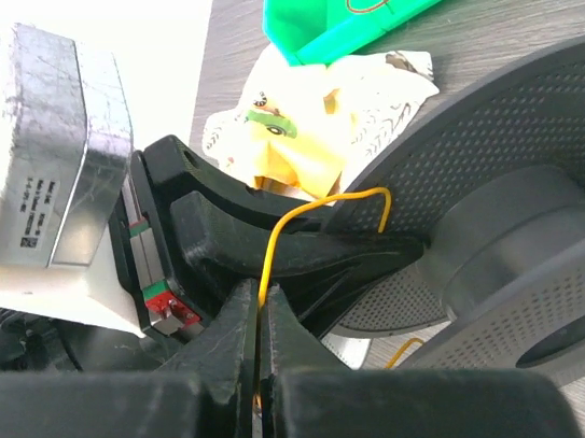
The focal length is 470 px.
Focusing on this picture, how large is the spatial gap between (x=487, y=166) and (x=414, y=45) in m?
0.27

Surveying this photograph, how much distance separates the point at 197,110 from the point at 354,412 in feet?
2.69

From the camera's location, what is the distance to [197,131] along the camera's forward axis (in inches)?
31.43

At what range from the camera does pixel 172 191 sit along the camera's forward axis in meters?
0.15

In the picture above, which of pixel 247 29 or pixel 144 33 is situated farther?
pixel 144 33

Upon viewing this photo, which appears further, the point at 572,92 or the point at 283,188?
the point at 283,188

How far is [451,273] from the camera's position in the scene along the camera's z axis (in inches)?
8.15

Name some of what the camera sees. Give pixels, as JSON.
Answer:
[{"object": "thin yellow cable", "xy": [286, 217]}]

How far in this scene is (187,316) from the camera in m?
0.13

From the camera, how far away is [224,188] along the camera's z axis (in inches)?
6.47

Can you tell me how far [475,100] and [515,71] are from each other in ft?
0.05

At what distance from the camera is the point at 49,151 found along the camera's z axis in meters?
0.09

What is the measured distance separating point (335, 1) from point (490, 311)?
45.8 cm

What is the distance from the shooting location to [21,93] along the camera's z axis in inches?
3.33

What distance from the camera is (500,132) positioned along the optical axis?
176mm

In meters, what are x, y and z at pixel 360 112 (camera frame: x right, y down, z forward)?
(0.065, -0.103, 0.459)

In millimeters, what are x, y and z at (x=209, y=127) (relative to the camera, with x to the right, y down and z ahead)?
(-121, -133, 678)

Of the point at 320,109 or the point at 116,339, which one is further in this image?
the point at 320,109
